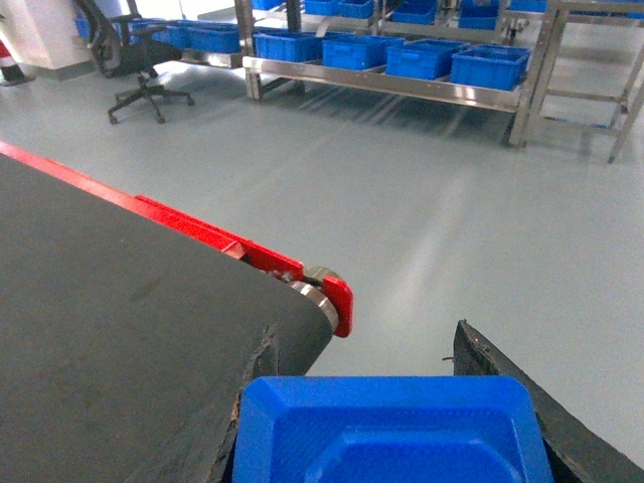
**Find the real distance, not the image one, between the black belt at x=112, y=322 and pixel x=257, y=307.
Options: 7.6 cm | 33.1 cm | 15.8 cm**
15.8 cm

**Tell me the distance from the camera to pixel x=530, y=67.
Options: 449.9 cm | 223.8 cm**
223.8 cm

**For pixel x=228, y=338 and pixel x=496, y=446, whose distance to the camera is larger?
Options: pixel x=228, y=338 | pixel x=496, y=446**
pixel x=228, y=338

**how far pixel x=228, y=338 from pixel x=496, y=446
Options: 39.0 cm | 85.6 cm**
39.0 cm

**Of the two, pixel x=476, y=416 and the black belt at x=112, y=322, which one is farther back?
Options: pixel x=476, y=416 | the black belt at x=112, y=322**
the black belt at x=112, y=322

**Can you tell how far pixel x=257, y=307 is from the camera?
Options: 32.8 cm | 64.7 cm | 90.9 cm | 46.1 cm**
46.1 cm

**61 cm — is pixel x=262, y=299 closer than that to the camera?
Options: No | Yes**
Yes

**Distance of pixel x=139, y=202 relative to pixel x=262, y=299?
Options: 30.5 cm | 18.0 cm**
30.5 cm

